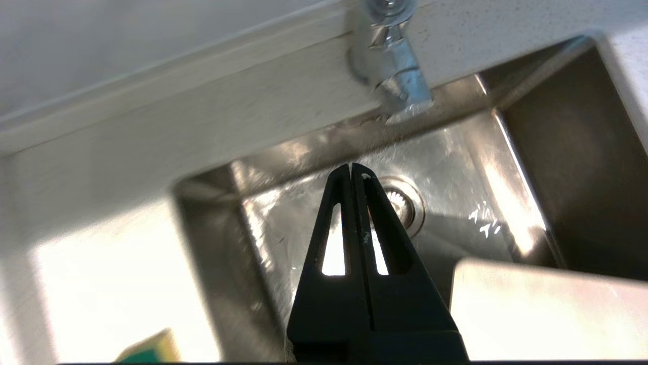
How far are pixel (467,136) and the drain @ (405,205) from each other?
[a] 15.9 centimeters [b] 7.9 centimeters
a
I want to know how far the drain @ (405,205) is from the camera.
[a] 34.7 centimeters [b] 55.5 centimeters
b
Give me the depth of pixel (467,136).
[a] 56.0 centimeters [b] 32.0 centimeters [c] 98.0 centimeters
a
